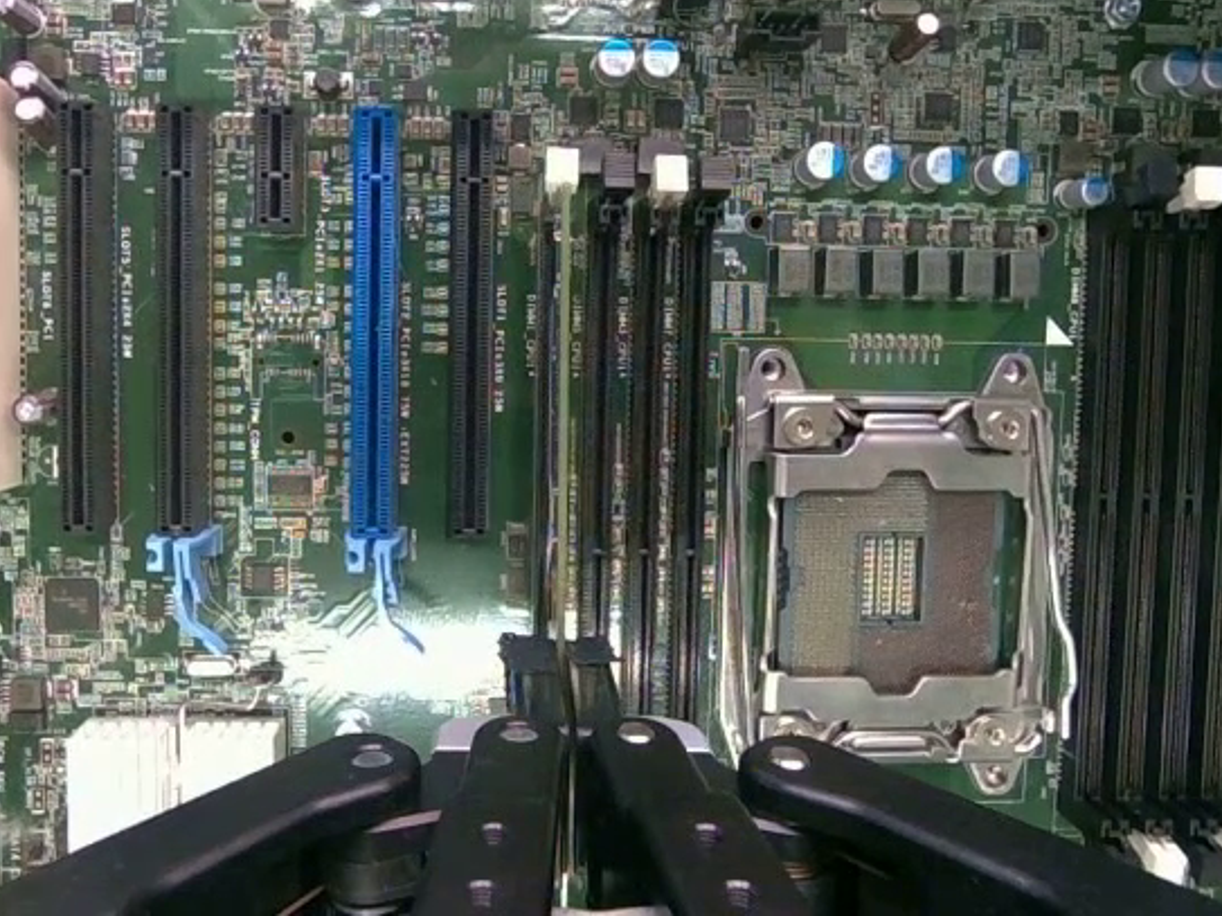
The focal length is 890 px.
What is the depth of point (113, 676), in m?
0.20
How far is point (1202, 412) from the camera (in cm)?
20.2
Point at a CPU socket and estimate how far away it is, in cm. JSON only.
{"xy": [892, 606], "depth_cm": 20.1}
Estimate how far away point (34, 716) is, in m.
0.20
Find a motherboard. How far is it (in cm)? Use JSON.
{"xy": [340, 302], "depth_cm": 19.5}
